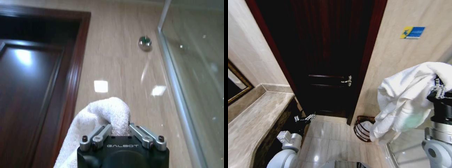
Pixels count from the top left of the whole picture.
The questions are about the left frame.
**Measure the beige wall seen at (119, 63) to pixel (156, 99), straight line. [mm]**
265 mm.

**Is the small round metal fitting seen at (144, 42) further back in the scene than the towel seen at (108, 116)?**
Yes.

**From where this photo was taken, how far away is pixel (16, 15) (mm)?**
814 mm.

